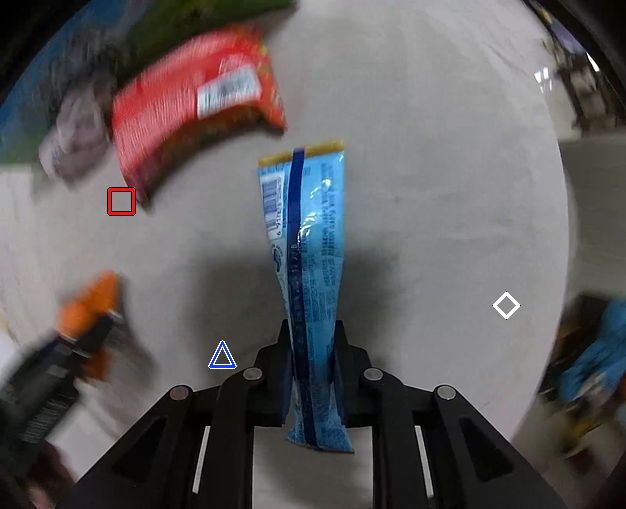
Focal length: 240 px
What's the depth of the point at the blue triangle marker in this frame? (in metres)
0.118
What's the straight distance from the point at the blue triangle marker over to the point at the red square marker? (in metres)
0.111
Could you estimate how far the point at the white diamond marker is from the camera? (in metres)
0.096
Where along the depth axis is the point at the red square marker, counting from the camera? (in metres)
0.108
